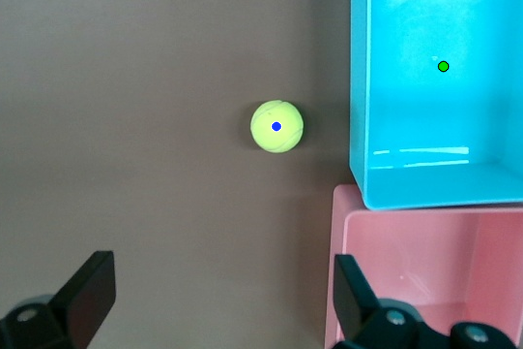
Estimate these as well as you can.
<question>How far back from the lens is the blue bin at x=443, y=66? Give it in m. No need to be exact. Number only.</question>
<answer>0.50</answer>
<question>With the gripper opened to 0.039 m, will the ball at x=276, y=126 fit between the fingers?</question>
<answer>No</answer>
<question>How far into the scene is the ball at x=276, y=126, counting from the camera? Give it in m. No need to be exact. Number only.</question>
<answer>0.45</answer>
